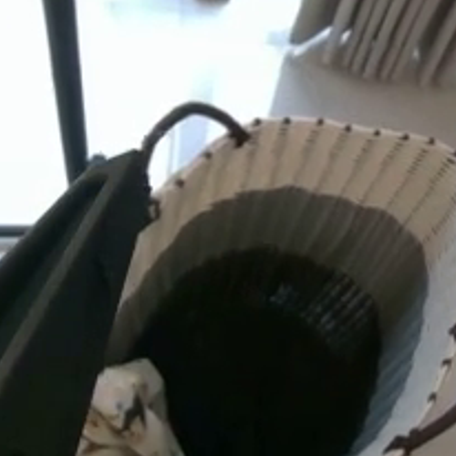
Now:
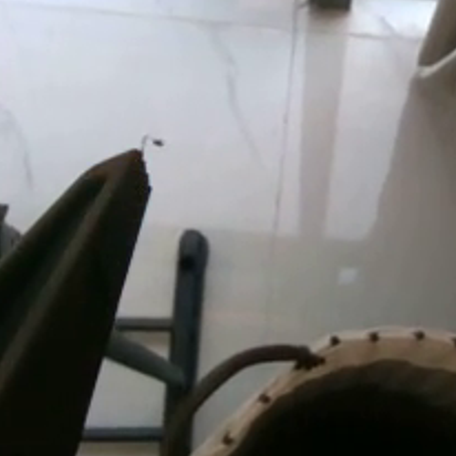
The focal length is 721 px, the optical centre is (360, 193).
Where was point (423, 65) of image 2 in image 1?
[294, 44]
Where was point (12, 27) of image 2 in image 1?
out of view
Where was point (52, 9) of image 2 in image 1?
out of view
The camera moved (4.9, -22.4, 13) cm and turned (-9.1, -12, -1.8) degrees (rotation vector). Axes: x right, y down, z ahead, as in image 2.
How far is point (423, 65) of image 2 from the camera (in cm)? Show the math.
Same point in image 1: (294, 44)
Lens distortion: small
Without the rotation = (294, 44) rotated by (9.1, 12, 1.8) degrees = (453, -81)
Parallax in y = -81 - 65 = -146 px
Pixels from centre = -81 - 193 = -274 px
Depth = (focal length × move down - pixels from centre × move ahead) / parallax = (721 × (-22.4) - (-274) × 13) / (-146) = (-16150.4 - (-3562)) / (-146) = -12588.4 / (-146) = 86.2 cm
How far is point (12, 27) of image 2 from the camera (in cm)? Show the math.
Same point in image 1: out of view, so can't triangulate
Depth ≈ 82.1 cm
